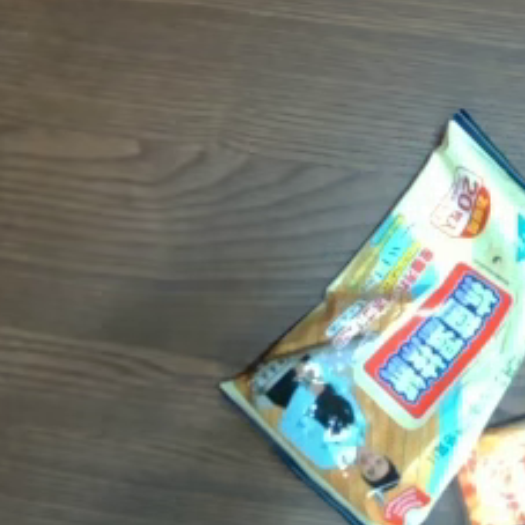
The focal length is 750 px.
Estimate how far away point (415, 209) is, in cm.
44.1
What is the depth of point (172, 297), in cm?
44.9
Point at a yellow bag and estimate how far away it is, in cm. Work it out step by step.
Pixel: (373, 392)
Opposite edges: (348, 265), (500, 397)
Size in pixels = √((500 − 348)² + (397 − 265)²) = 201 px
True size ≈ 11.4 cm
Distance from the camera = focal length × true size ÷ size in pixels = 750 × 11.4 ÷ 201 = 42.5 cm
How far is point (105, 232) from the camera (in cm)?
45.1
